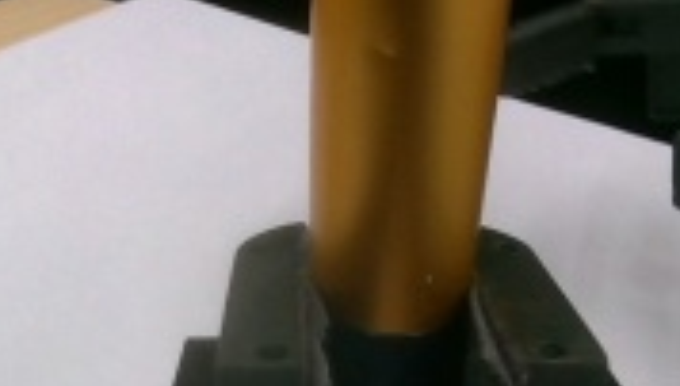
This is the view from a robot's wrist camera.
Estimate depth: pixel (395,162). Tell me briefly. In this image, the depth of pixel (395,162) is roughly 79 mm.
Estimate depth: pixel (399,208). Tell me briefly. In this image, the depth of pixel (399,208) is roughly 81 mm.
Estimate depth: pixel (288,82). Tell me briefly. In this image, the depth of pixel (288,82) is roughly 530 mm.
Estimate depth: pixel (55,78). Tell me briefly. In this image, the depth of pixel (55,78) is roughly 484 mm.
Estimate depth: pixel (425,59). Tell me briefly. In this image, the depth of pixel (425,59) is roughly 76 mm.
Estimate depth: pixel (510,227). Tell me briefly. In this image, the depth of pixel (510,227) is roughly 422 mm.
